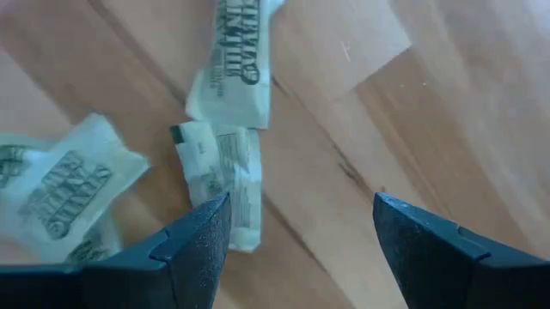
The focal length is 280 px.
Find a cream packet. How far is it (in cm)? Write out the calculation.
Position in the image: (58, 200)
Edge pixels: (18, 240), (120, 140)
Apparent size = √((120 − 18)² + (240 − 140)²) = 143 px
True size ≈ 5.6 cm
Distance from the camera = focal length × true size / apparent size = 280 × 5.6 / 143 = 11.0 cm
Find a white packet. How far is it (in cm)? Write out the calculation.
Position in the image: (218, 147)
Edge pixels: (189, 189), (261, 184)
Apparent size = √((261 − 189)² + (189 − 184)²) = 72 px
True size ≈ 2.9 cm
Distance from the camera = focal length × true size / apparent size = 280 × 2.9 / 72 = 11.3 cm
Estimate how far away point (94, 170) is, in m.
0.11
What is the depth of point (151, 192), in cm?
11.7
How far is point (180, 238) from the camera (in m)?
0.07
